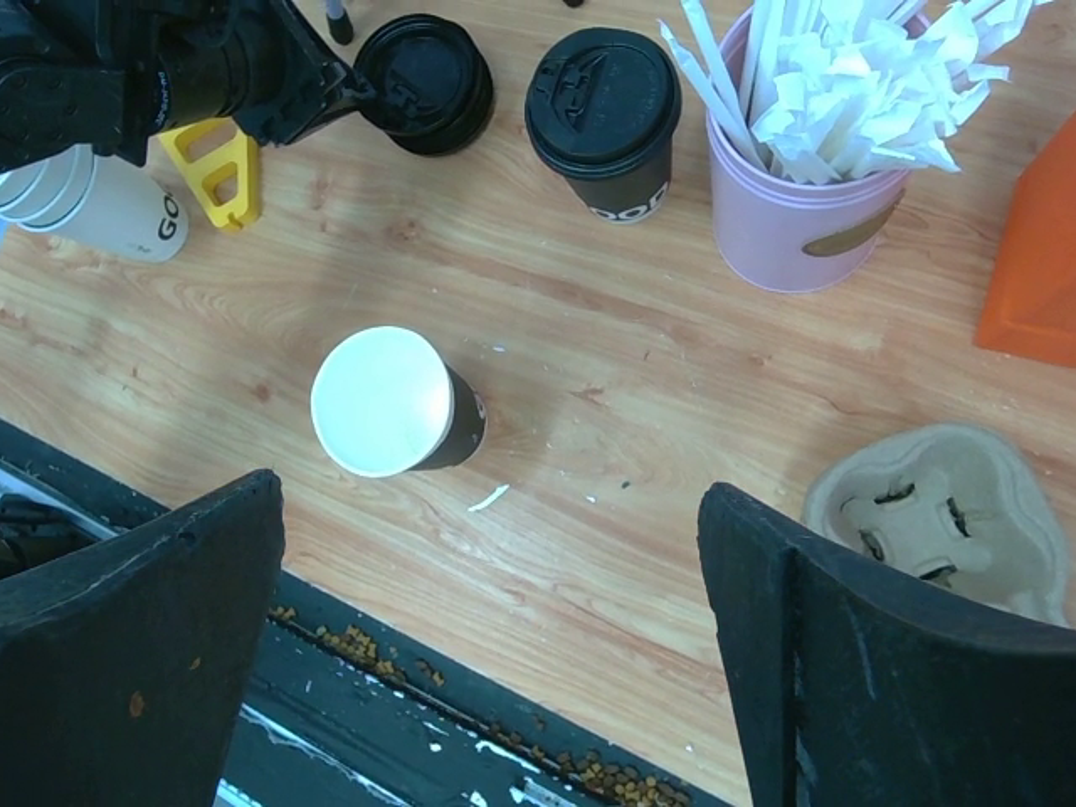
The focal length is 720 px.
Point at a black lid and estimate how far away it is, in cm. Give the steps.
Position in the image: (422, 66)
Endpoints: (377, 91), (489, 75)
Size in the image = √((489 - 377)² + (91 - 75)²) = 113 px
True size ≈ 8.4 cm
Distance from the camera = focal length · true size / size in the image = 720 · 8.4 / 113 = 53.5 cm
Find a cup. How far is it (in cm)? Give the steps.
Position in the image: (397, 411)
Endpoints: (338, 464), (445, 362)
Size in the image = √((445 - 338)² + (464 - 362)²) = 148 px
True size ≈ 8.7 cm
Distance from the camera = focal length · true size / size in the image = 720 · 8.7 / 148 = 42.3 cm
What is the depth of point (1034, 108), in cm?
44.6
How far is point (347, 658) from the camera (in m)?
0.532
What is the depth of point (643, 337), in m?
0.493
